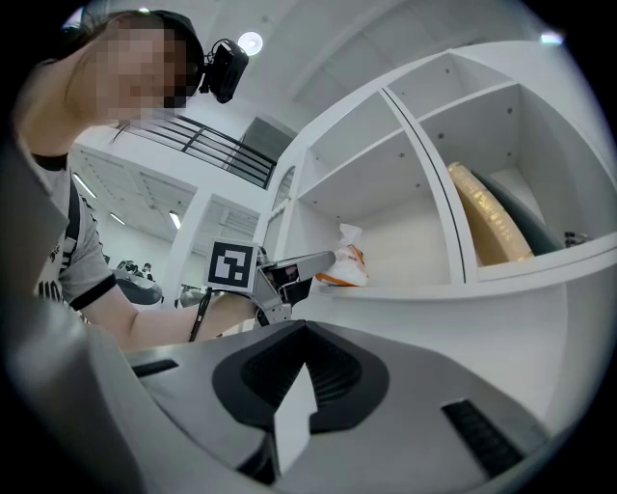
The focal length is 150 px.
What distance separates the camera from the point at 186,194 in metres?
2.056

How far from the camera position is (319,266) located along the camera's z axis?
21.9 centimetres

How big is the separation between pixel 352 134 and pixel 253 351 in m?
0.691

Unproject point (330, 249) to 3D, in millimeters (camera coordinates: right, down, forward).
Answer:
(78, 15, 554)

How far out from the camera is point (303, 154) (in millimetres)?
592

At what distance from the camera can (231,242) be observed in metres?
0.159

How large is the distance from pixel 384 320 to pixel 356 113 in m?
0.707

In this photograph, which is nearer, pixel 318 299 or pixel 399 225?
pixel 399 225

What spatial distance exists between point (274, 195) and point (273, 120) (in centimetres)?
292.6

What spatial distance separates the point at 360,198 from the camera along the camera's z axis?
1.464ft

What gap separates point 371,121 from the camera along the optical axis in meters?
0.419

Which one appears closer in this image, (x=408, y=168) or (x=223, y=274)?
(x=223, y=274)

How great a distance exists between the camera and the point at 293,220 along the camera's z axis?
476 mm

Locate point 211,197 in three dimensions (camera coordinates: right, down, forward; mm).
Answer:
(-1335, -655, 1699)

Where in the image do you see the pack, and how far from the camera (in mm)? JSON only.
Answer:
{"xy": [339, 270], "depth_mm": 236}

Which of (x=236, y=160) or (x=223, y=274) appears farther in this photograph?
(x=236, y=160)

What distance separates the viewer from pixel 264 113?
2.280 meters

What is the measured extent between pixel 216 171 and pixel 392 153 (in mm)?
2247
